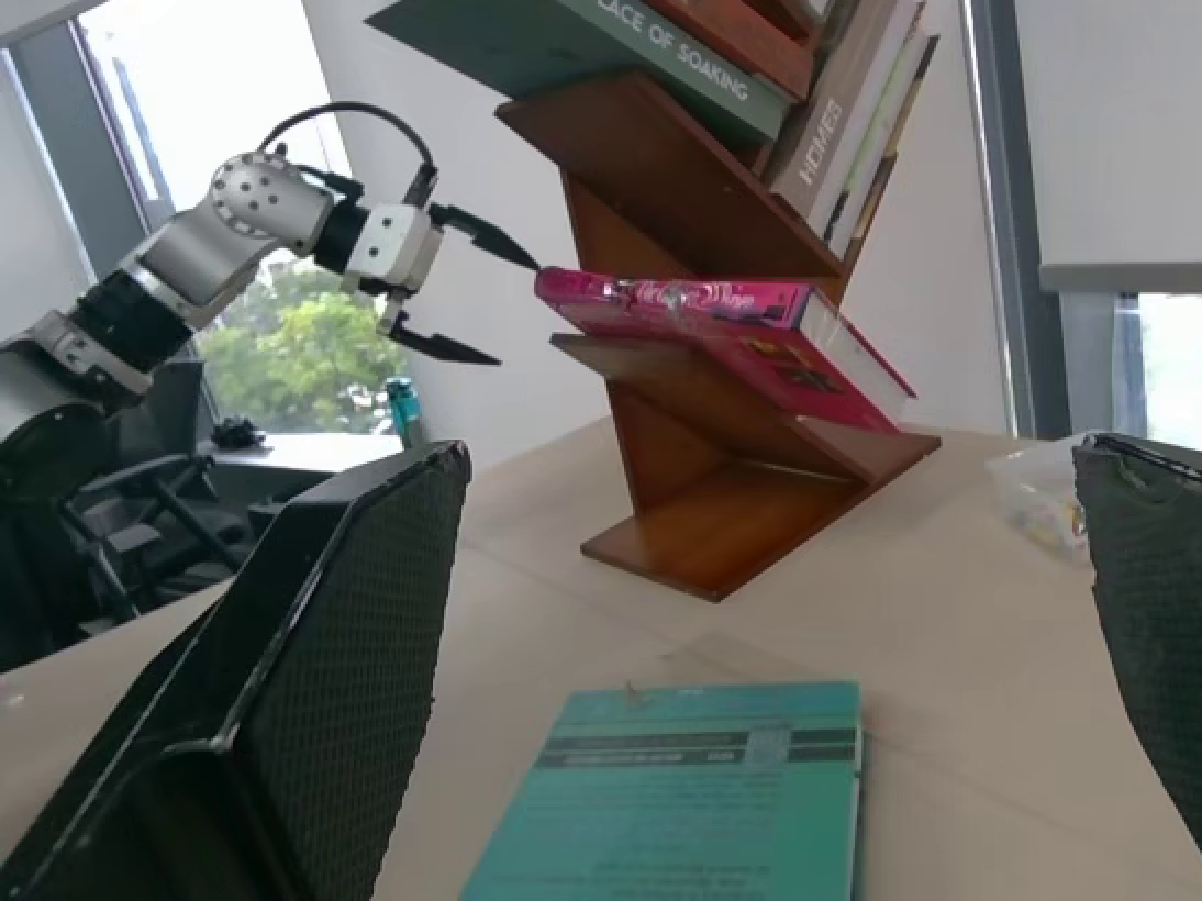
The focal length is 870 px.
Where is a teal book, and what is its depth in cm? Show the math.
Pixel: (662, 792)
Opposite edges: (517, 792), (858, 792)
Span in the image = 858 - 517 = 341 px
Actual span ≈ 16.3 cm
Depth = focal length · actual span / span in the image = 870 · 16.3 / 341 = 41.6 cm
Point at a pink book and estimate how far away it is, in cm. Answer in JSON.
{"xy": [778, 335], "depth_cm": 49.0}
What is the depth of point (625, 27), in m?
0.49
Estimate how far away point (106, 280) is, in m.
0.51
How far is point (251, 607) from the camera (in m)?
0.07
